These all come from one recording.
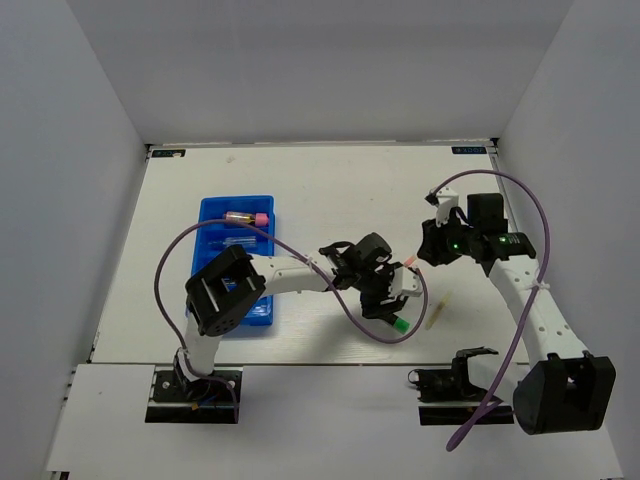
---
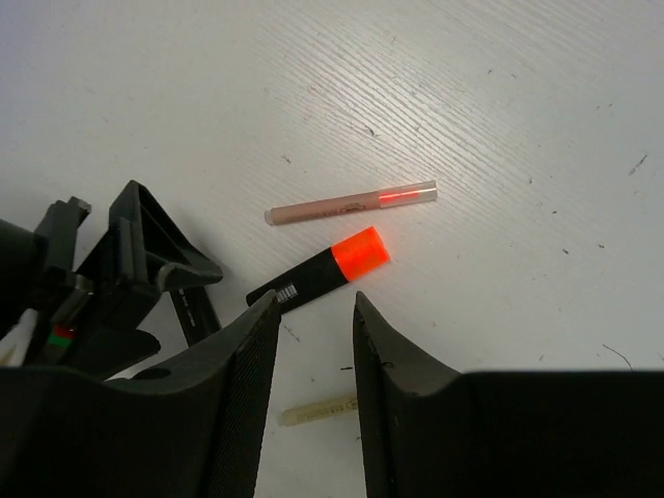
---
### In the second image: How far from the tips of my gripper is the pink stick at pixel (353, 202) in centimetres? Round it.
14 centimeters

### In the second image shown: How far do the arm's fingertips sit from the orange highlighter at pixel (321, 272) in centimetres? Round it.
13 centimeters

